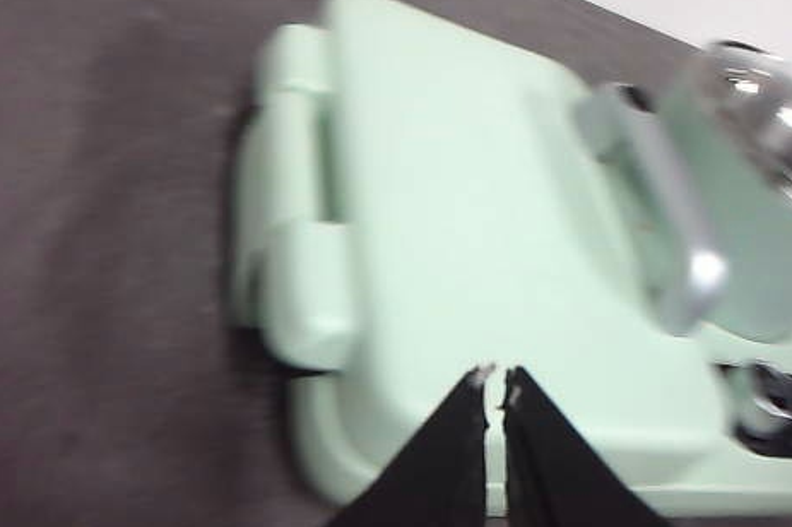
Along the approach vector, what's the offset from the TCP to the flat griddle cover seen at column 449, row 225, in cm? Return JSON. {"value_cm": 18.0}
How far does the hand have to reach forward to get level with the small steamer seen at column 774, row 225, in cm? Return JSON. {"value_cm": 25.0}
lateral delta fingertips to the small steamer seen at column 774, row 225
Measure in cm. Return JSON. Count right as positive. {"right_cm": 13.6}
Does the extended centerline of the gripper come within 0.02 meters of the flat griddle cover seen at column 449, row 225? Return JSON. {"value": false}
